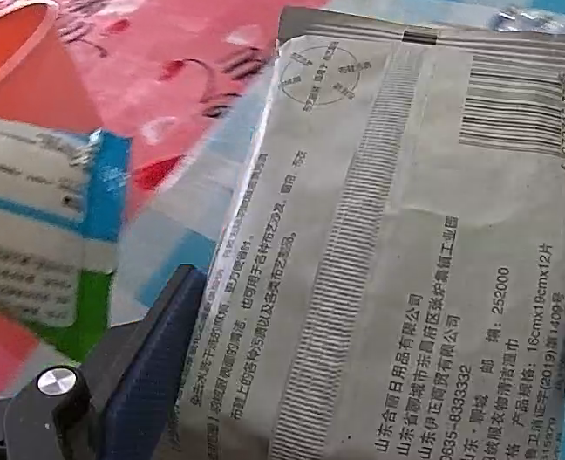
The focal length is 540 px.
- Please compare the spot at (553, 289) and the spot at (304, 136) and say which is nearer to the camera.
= spot at (553, 289)
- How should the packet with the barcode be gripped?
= Grip it gently but securely, as the soft packaging can bend or crumple.
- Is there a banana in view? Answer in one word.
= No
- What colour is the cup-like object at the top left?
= Orange
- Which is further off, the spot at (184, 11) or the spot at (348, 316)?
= spot at (184, 11)
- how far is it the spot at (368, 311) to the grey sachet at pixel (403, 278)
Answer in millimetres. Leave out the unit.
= 9
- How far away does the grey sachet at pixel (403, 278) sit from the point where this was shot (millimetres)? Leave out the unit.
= 103
